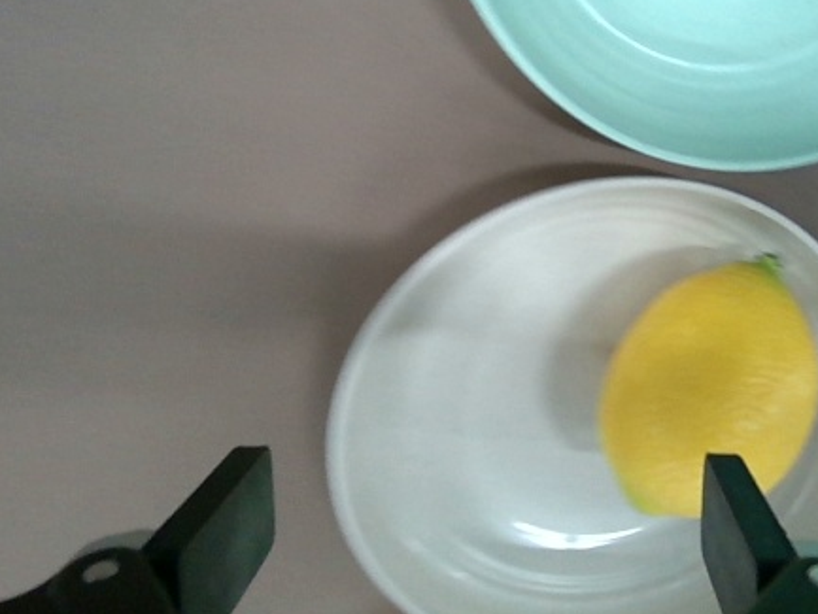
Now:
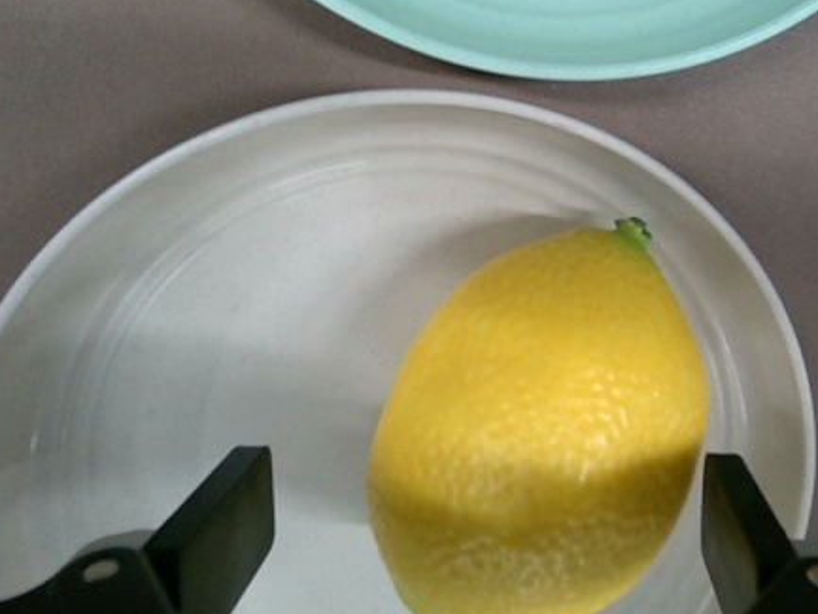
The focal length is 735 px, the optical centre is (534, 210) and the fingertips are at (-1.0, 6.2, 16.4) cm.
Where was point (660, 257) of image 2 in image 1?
[786, 279]
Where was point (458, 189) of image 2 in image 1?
[647, 230]
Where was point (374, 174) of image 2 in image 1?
[595, 221]
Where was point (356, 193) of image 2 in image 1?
[581, 233]
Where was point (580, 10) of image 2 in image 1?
[744, 119]
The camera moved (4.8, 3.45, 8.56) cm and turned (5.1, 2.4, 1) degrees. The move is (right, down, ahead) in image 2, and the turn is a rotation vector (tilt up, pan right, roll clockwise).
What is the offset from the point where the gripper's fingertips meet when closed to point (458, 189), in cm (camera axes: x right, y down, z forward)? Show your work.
In image 1: (647, 230)
Lens distortion: small
With the camera's turn undone = (647, 230) rotated by (-5.1, -2.4, -1) degrees = (617, 294)
Disparity in x = 617 − 458 = 159 px
Pixels from centre = 617 − 534 = 83 px
Depth = (focal length × move right − pixels from centre × move ahead) ÷ disparity = (735 × 4.8 − 83 × 8.56) ÷ 159 = (3528 − 710.48) ÷ 159 = 2817.52 ÷ 159 = 17.7 cm
Right of the camera = (x − centre x) × depth ÷ focal length = (458 − 534) × 17.7 ÷ 735 = -1.8 cm
Down from the camera = (y − centre y) × depth ÷ focal length = (189 − 210) × 17.7 ÷ 735 = -0.5 cm
Offset = (right, down, depth) − fingertips = (-1.8, -0.5, 17.7) − (-1.0, 6.2, 16.4) = (-0.8, -6.7, 1.3) cm
Would closing now pinch that exact spot? no
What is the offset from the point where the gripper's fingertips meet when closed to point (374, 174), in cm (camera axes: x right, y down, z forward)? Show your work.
In image 1: (595, 221)
Lens distortion: small
With the camera's turn undone = (595, 221) rotated by (-5.1, -2.4, -1) degrees = (565, 286)
Disparity in x = 565 − 374 = 191 px
Pixels from centre = 565 − 534 = 31 px
Depth = (focal length × move right − pixels from centre × move ahead) ÷ disparity = (735 × 4.8 − 31 × 8.56) ÷ 191 = (3528 − 265.36) ÷ 191 = 3262.64 ÷ 191 = 17.1 cm
Right of the camera = (x − centre x) × depth ÷ focal length = (374 − 534) × 17.1 ÷ 735 = -3.7 cm
Down from the camera = (y − centre y) × depth ÷ focal length = (174 − 210) × 17.1 ÷ 735 = -0.8 cm
Offset = (right, down, depth) − fingertips = (-3.7, -0.8, 17.1) − (-1.0, 6.2, 16.4) = (-2.7, -7.0, 0.7) cm
Would closing now pinch that exact spot? no
